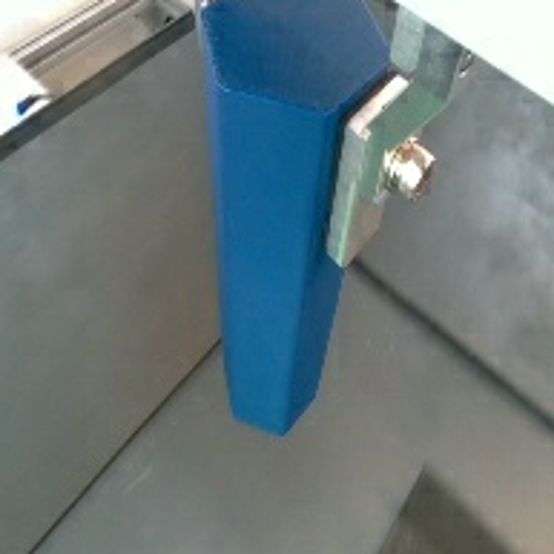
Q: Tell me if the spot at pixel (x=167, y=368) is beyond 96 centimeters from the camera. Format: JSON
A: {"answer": false}
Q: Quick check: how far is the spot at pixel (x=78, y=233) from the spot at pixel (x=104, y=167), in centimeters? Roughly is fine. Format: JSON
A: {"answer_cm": 5}
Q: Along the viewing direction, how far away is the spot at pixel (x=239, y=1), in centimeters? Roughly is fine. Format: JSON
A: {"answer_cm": 13}
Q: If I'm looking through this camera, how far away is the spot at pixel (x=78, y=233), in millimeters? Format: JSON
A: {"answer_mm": 379}
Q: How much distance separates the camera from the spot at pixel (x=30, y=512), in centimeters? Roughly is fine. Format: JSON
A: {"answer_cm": 36}
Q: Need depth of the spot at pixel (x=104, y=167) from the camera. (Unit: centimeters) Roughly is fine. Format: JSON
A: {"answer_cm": 39}
